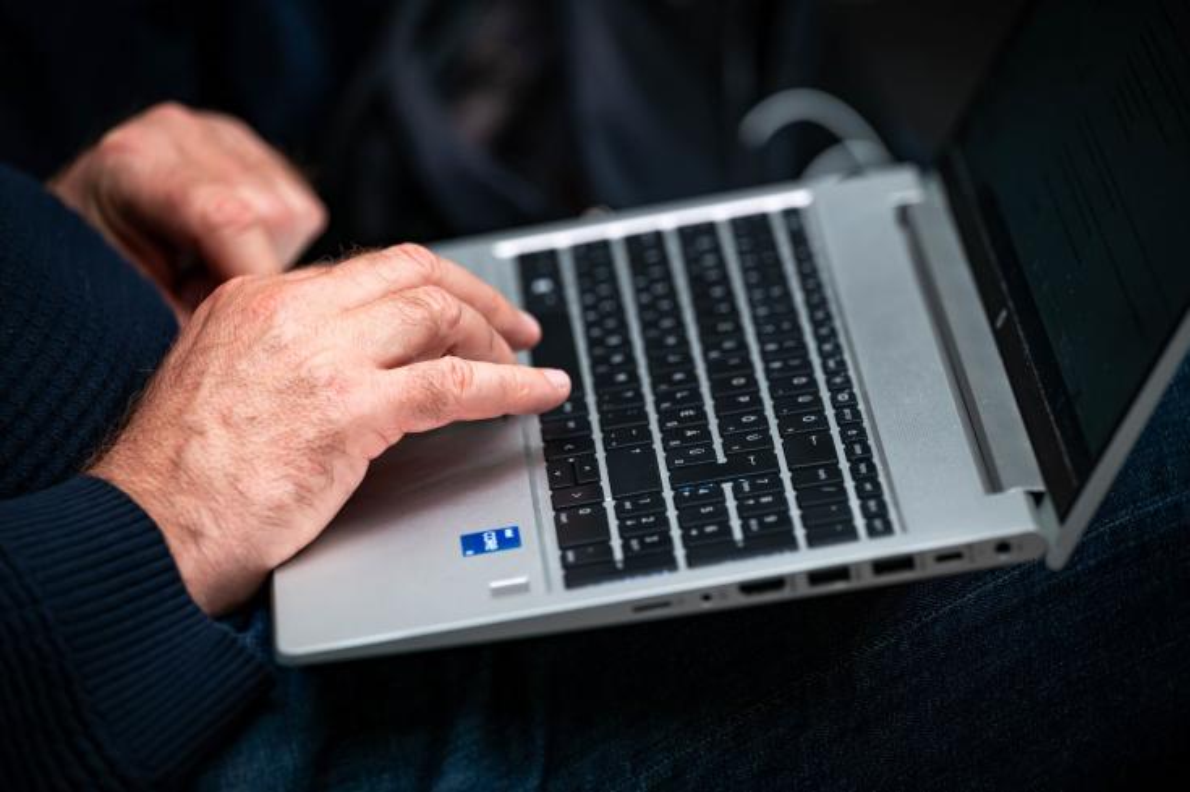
The estimated depth of the laptop keyboard from the camera is 627 mm.
distance from the laptop keyboard at (x=697, y=405) to the laptop hinge at (x=970, y=345) is roughly 93 mm
